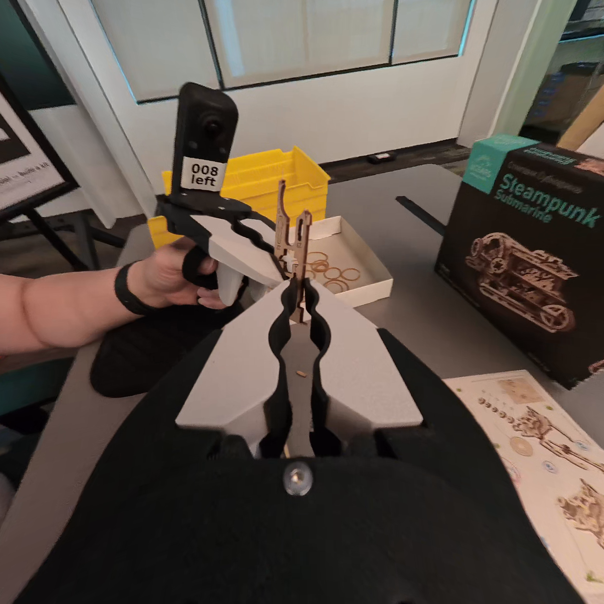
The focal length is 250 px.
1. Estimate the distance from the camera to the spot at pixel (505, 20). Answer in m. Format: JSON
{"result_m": 2.17}
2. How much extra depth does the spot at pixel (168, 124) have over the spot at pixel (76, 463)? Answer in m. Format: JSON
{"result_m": 1.93}
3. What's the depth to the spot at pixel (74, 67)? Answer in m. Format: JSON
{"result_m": 1.66}
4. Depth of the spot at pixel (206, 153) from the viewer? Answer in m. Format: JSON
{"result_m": 0.22}
